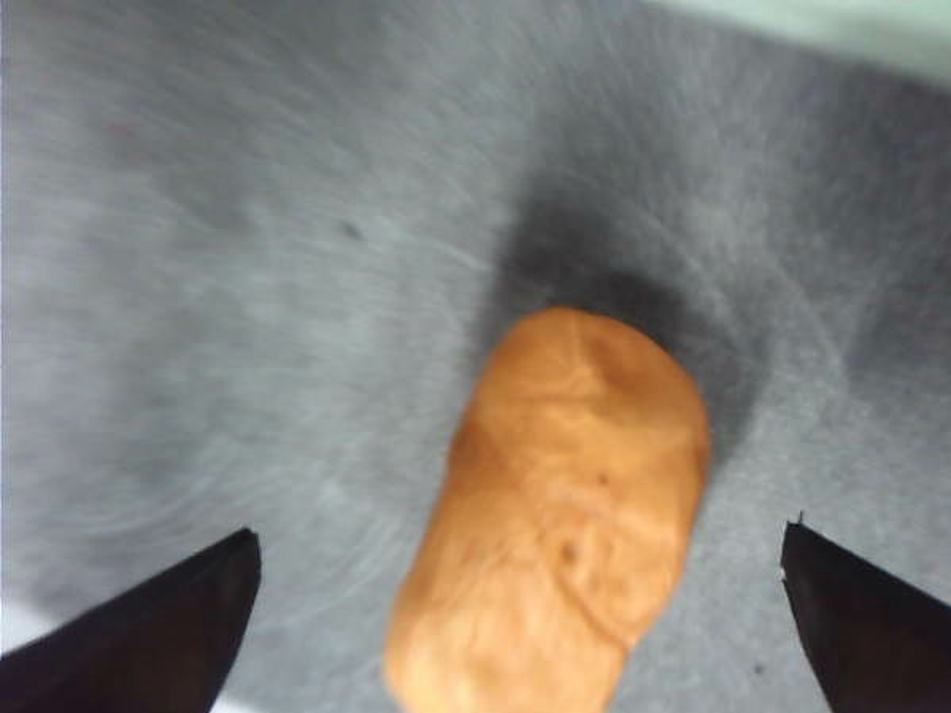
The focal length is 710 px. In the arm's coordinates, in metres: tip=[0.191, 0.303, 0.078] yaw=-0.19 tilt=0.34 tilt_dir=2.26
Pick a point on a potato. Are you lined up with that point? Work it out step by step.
Potato: at (548, 564)
Where the gripper would land: (534, 538)
Error right in the image ≈ 0.002 m
Error up in the image ≈ -0.006 m
Image right, in the arm's axes = (cos(yaw), sin(yaw)) = (cos(-0.19), sin(-0.19)) = (0.982, -0.189)
Image up, in the arm's axes = (-sin(yaw), cos(yaw)) = (0.189, 0.982)
Move = error right × image right + error up × image up = 0.002 × (0.982, -0.189) + (-0.006) × (0.189, 0.982) = (0.001, -0.006) m
Goal = tip + move = (0.191, 0.303) + (0.001, -0.006) = (0.192, 0.297) m
Length of the move = √(0.001² + (-0.006)²) = 0.006 m
Lined up (within 0.02 m)? 0.006 < 0.02, so yes
